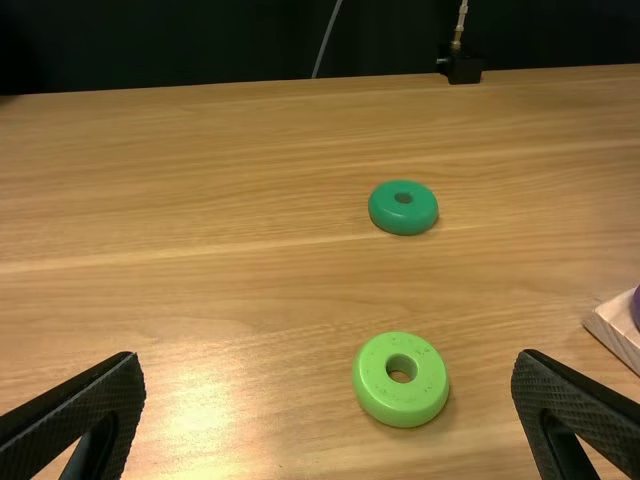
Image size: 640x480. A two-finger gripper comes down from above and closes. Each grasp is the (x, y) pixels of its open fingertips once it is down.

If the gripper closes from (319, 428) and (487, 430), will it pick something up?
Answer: No

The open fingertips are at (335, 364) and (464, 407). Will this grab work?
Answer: Yes

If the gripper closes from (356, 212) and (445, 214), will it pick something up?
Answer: Yes

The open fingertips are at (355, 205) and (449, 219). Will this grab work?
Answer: Yes

